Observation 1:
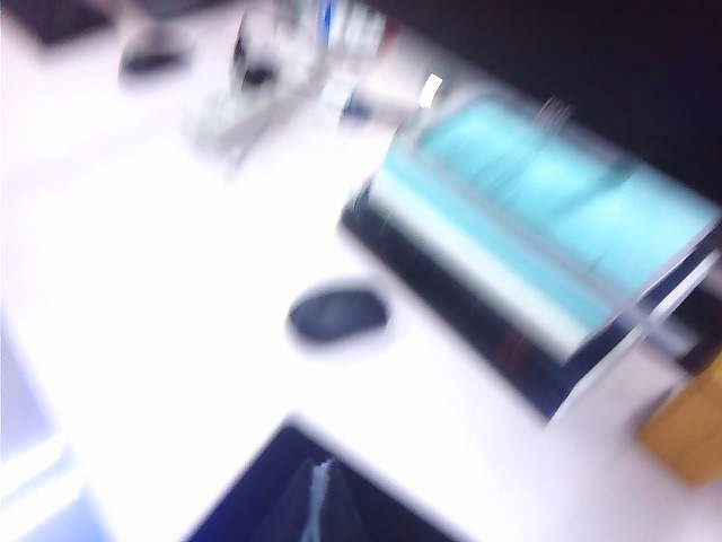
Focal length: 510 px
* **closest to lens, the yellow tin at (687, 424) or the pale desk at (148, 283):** yellow tin
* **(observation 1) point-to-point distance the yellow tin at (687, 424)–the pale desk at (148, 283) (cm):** 49.1
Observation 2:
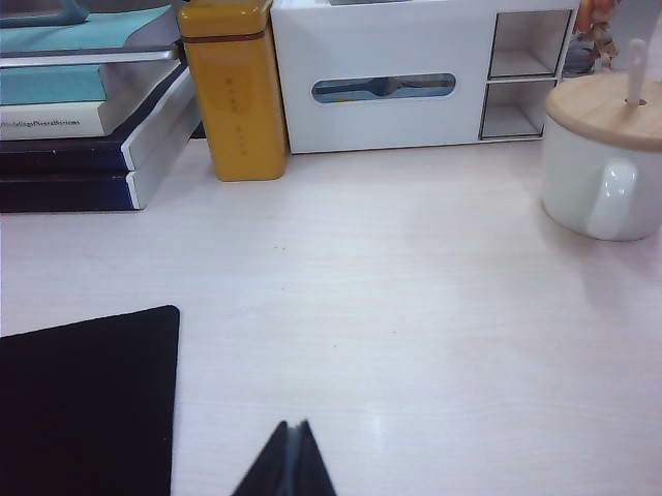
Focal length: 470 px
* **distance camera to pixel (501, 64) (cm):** 38.8
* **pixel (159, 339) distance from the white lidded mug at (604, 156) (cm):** 27.3
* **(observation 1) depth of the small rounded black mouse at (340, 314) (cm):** 47.1
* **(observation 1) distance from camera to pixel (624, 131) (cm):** 35.9
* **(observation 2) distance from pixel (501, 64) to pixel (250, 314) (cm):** 28.7
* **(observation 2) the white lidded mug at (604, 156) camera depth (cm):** 27.0
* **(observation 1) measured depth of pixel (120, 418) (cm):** 44.3
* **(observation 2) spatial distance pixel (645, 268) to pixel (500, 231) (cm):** 9.0
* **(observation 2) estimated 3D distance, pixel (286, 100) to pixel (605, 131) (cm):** 24.4
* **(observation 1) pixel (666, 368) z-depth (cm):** 46.8
